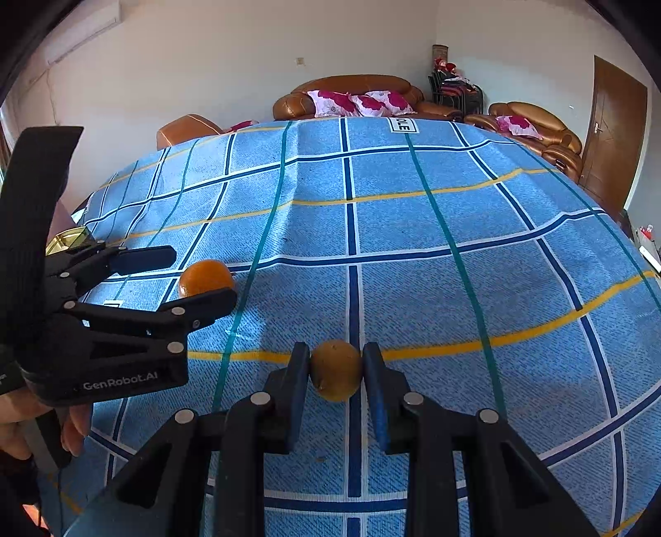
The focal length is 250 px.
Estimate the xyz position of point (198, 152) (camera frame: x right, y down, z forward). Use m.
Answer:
(-0.199, -0.195, 0.300)

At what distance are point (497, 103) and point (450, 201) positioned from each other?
3.69 meters

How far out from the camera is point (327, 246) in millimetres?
197

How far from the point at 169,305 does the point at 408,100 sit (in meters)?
3.40

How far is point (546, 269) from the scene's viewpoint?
137 mm

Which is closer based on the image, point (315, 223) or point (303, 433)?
point (303, 433)

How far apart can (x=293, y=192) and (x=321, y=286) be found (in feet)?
0.42

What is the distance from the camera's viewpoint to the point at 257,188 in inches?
10.74

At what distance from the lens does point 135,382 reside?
7.4 centimetres

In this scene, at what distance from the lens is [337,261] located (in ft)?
0.61

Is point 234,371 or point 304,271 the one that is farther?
point 304,271

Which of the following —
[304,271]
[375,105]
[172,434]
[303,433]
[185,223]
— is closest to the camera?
[172,434]

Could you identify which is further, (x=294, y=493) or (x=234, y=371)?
(x=234, y=371)

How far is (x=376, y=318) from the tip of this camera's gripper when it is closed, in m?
0.04

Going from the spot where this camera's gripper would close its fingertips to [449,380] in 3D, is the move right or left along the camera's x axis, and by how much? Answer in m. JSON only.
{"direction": "right", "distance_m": 0.061}

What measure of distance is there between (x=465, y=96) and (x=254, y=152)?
367.3 cm

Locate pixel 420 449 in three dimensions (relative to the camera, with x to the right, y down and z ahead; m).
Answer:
(0.023, 0.043, 0.053)

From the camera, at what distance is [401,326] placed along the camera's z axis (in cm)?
14.4

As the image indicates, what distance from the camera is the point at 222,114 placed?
188.9 centimetres

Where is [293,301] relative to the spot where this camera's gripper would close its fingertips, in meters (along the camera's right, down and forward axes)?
(-0.027, -0.025, 0.033)

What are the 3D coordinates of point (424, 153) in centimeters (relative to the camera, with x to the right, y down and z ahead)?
(10.6, -15.2, 25.3)

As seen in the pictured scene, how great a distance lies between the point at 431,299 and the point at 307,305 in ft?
0.26

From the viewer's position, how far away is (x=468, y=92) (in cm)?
233.4

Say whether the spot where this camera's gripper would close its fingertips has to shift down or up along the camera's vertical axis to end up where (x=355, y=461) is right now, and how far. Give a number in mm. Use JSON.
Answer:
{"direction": "down", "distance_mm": 46}

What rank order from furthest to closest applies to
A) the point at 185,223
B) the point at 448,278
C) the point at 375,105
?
the point at 375,105 → the point at 185,223 → the point at 448,278

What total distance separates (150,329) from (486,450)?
0.430 ft

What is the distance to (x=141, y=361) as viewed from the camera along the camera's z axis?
0.242 feet
